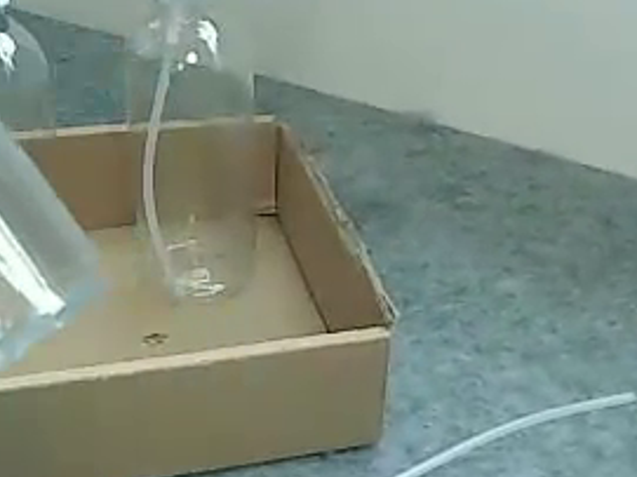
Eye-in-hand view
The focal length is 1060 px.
The surface at (522, 407) and the surface at (280, 351) differ in depth, and the closer of them is the surface at (280, 351).
The camera is separated from the surface at (104, 316) by 366mm.
The distance from the camera to the surface at (292, 97) is 536mm.
The surface at (205, 346) sits 350mm from the camera.
The camera sees the surface at (574, 45) at a depth of 458mm.
The distance of the surface at (205, 346) from the surface at (292, 97) is about 215mm.
Between the surface at (104, 316) and the surface at (574, 45), the distance is 232mm.
In the real scene, the surface at (280, 351) and the surface at (473, 74) are separated by 251mm, point to point.
